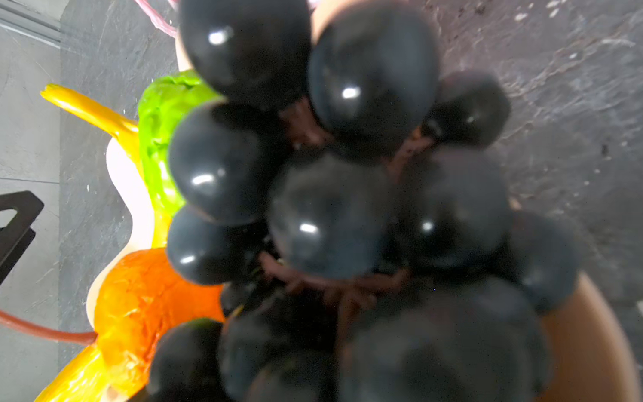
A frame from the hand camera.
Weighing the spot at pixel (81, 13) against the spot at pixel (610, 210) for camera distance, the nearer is the spot at pixel (610, 210).
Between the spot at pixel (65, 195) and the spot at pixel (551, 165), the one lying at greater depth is the spot at pixel (65, 195).
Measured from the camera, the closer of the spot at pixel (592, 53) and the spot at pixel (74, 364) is the spot at pixel (592, 53).
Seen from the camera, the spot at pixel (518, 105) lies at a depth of 11.3 cm.
